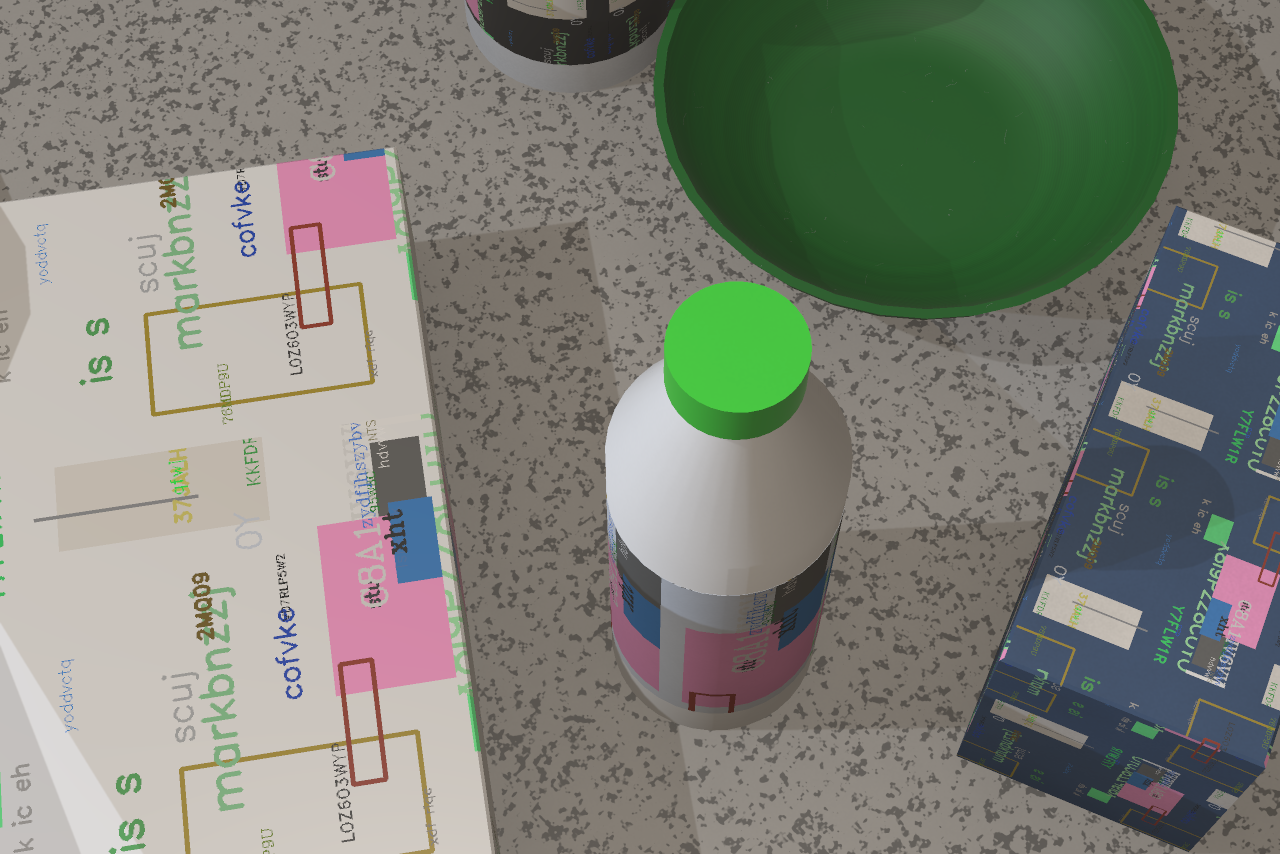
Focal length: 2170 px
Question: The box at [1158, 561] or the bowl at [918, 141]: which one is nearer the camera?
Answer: box

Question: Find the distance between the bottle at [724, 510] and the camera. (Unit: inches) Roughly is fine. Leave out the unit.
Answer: 18

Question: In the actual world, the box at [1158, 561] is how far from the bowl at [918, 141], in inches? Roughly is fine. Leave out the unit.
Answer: 7

